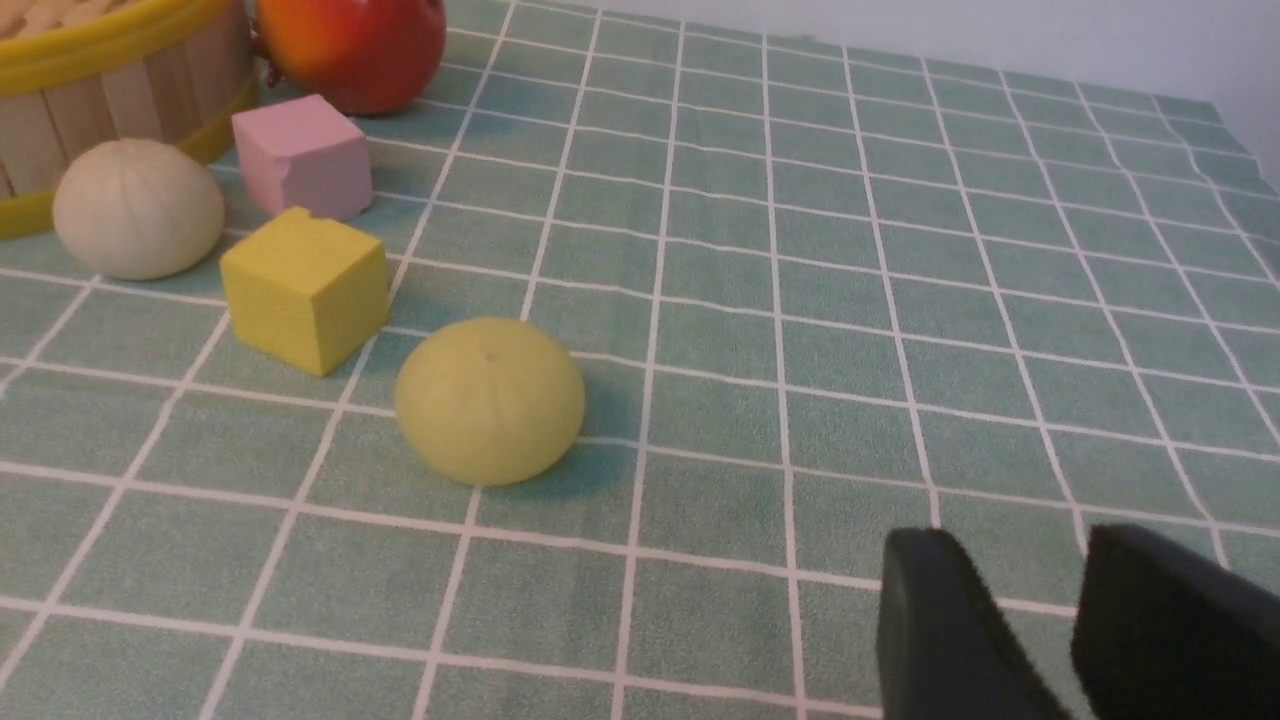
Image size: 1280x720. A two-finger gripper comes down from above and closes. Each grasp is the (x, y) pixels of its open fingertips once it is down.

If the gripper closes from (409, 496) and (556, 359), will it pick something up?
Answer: Yes

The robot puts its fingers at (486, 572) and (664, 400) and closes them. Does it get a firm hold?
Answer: No

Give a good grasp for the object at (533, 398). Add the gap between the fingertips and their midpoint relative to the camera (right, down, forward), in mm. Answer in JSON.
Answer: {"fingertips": [[361, 422], [616, 424]], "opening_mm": 77, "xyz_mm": [-52, 14, 281]}

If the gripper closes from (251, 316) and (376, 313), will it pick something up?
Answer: No

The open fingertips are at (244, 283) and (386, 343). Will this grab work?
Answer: Yes

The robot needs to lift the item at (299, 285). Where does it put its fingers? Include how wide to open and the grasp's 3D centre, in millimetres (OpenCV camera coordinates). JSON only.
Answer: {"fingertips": [[200, 317], [422, 312]], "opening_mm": 69, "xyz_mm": [-115, -21, 305]}

